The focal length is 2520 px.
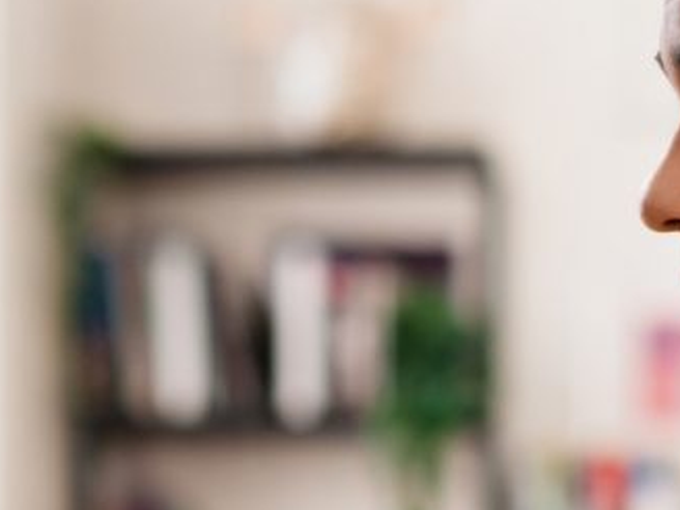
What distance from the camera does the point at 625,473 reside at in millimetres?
4219

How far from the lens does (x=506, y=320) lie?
4438mm

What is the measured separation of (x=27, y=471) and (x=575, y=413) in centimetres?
100

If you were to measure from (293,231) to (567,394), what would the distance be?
56 cm

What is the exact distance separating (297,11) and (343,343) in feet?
2.10

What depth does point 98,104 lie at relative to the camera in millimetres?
4515

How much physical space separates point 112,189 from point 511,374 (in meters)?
0.78

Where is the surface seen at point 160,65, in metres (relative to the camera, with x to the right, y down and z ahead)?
(-0.32, -0.34, 4.52)

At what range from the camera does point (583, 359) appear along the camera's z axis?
174 inches

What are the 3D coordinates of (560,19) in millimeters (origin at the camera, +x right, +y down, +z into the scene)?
(387, -413, 4436)

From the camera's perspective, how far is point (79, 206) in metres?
4.14

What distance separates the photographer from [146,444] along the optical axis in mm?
4454

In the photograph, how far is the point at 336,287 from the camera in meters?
4.21

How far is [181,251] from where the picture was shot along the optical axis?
413cm

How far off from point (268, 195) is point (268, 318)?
0.30 metres

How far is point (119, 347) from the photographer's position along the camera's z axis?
13.8 ft

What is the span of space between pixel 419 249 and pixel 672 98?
0.51 m

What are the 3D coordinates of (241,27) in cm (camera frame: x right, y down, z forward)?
(-17, -40, 447)
